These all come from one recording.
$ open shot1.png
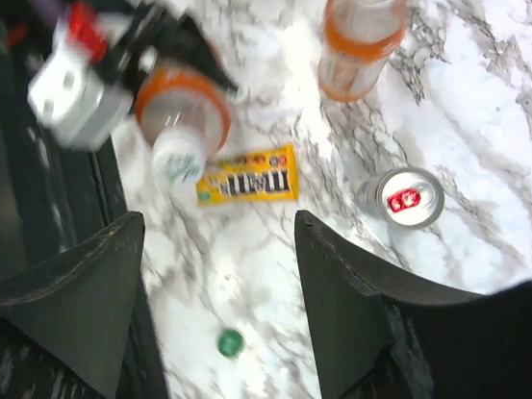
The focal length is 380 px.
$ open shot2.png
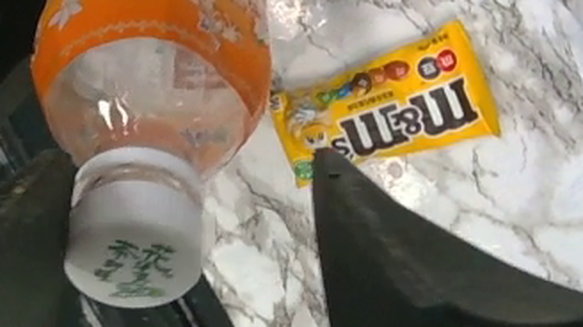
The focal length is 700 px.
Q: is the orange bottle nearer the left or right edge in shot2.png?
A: left
